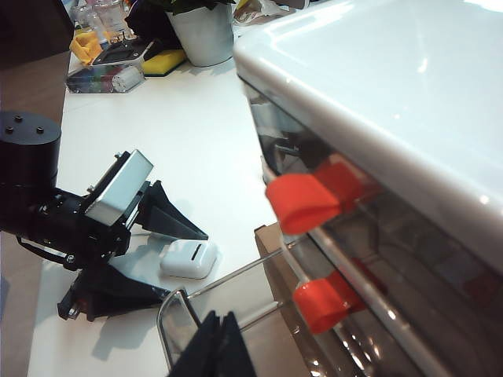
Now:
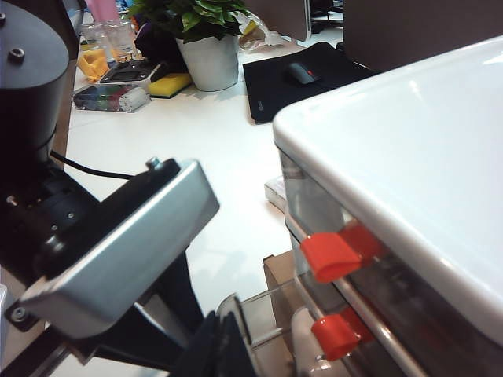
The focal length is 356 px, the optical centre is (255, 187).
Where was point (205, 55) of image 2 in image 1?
[197, 27]
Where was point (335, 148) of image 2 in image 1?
[301, 63]
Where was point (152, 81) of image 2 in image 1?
[145, 59]
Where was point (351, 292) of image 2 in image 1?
[334, 249]
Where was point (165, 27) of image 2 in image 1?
[155, 1]
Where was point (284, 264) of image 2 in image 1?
[274, 232]
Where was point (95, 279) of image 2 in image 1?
out of view
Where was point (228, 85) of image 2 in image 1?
[223, 59]
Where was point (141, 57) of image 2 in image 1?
[134, 36]
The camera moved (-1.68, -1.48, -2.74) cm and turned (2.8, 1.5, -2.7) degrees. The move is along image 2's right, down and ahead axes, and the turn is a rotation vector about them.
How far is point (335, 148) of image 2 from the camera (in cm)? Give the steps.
Match in image 1: (301, 63)
Lens distortion: small
Without the rotation = (301, 63) rotated by (-2.8, -1.5, 2.7) degrees = (296, 85)
Disparity in y = 85 - 148 = -63 px
Pixels from centre = 85 - 187 = -102 px
Depth = (focal length * move down - pixels from centre * move ahead) / disparity = (356 * (-1.48) - (-102) * (-2.74)) / (-63) = (-526.88 - 279.48) / (-63) = -806.36 / (-63) = 12.8 cm
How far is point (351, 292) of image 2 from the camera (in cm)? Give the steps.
Match in image 1: (334, 249)
Lens distortion: small
Without the rotation = (334, 249) rotated by (-2.8, -1.5, 2.7) degrees = (322, 270)
Disparity in x = 322 - 351 = -29 px
Pixels from centre = 322 - 255 = 67 px
Depth = (focal length * move right - pixels from centre * move ahead) / disparity = (356 * (-1.68) - 67 * (-2.74)) / (-29) = (-598.08 - (-183.58)) / (-29) = -414.5 / (-29) = 14.3 cm
